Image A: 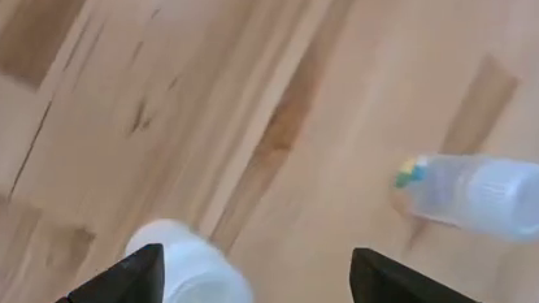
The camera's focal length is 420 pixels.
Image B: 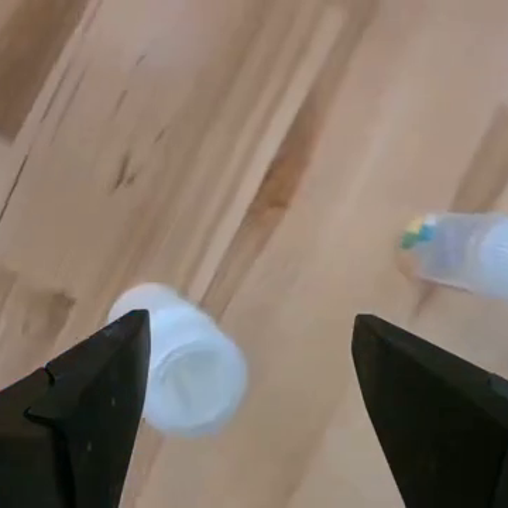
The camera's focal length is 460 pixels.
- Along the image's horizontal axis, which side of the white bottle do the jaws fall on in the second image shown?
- Left
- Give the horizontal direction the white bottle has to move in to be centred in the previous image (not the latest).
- Left
